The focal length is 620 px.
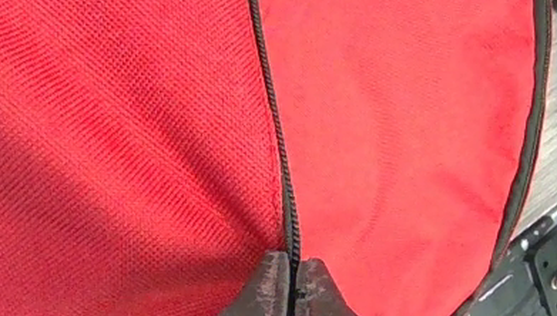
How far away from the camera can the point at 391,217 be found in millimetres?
292

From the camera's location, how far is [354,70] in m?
0.269

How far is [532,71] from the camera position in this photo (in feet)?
1.031

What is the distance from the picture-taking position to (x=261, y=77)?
0.149 meters

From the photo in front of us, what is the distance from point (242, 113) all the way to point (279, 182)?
1.8 centimetres

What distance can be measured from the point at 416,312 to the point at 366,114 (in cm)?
11.1

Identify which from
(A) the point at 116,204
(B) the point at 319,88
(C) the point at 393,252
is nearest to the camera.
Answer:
(A) the point at 116,204

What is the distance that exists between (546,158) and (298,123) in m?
0.318

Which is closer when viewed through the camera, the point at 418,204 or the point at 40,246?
the point at 40,246

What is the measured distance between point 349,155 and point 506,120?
97mm

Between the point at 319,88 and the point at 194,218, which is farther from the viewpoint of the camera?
the point at 319,88

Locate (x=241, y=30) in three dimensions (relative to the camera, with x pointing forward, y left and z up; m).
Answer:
(0.150, 0.009, 0.030)

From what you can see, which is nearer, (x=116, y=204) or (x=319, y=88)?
(x=116, y=204)

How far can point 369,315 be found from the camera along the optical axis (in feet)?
0.971

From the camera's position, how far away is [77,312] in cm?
15.1

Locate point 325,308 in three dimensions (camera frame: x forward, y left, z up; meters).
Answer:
(0.100, -0.008, -0.025)

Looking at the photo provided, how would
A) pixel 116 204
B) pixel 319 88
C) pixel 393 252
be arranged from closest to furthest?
pixel 116 204, pixel 319 88, pixel 393 252

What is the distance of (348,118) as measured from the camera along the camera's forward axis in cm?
27.0

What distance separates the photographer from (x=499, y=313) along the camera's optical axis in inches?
18.50

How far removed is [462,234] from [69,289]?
9.00 inches

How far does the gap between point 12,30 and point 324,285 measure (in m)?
0.090

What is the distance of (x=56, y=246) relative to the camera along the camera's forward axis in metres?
0.148

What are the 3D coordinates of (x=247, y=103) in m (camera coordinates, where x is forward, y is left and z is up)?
(0.145, 0.007, 0.013)
